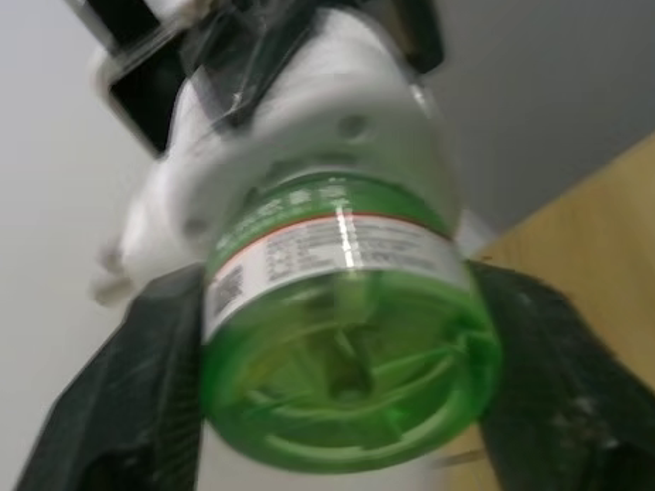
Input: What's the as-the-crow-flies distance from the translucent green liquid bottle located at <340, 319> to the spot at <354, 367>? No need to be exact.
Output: 9 millimetres
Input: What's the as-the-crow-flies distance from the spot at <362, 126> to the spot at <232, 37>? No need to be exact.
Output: 33 millimetres
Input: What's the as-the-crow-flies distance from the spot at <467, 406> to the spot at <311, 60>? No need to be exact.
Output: 60 millimetres
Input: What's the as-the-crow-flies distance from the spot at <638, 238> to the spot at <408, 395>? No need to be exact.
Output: 416 millimetres
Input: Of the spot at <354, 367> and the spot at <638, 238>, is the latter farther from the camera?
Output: yes
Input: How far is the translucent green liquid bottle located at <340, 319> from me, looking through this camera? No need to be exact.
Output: 71 millimetres
